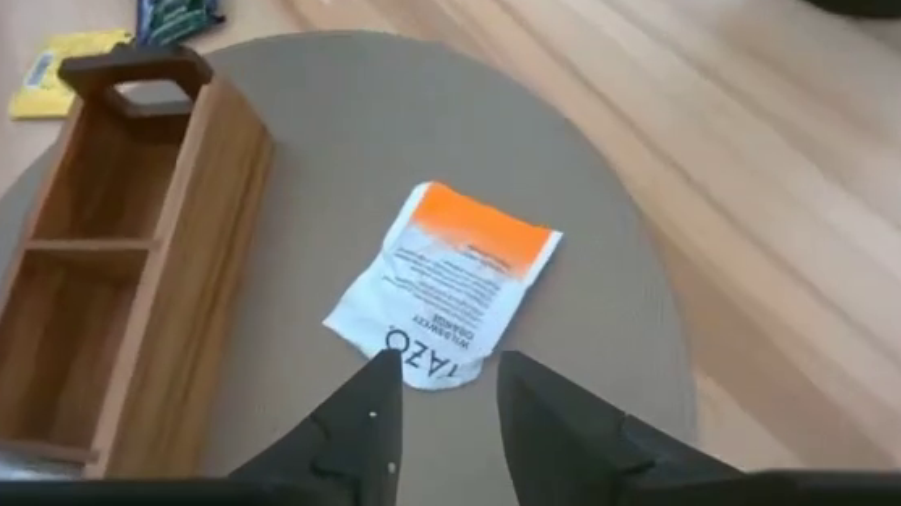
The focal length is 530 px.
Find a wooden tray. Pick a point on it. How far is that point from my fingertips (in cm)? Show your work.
Where the fingertips would meet: pixel (455, 372), depth ≈ 10.9 cm
Wooden tray: pixel (97, 362), depth ≈ 23.5 cm
Forward = object depth − fingertip depth = 23.5 − 10.9 = 12.6 cm
Right of the fingertips ≈ -14.9 cm
Down from the fingertips ≈ 1.8 cm
Straight-line distance = √(forward² + right² + down²) = √(12.6² + (-14.9)² + 1.8²) = 19.6 cm
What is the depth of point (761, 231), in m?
0.19
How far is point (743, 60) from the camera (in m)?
0.22
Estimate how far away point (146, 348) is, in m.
0.19
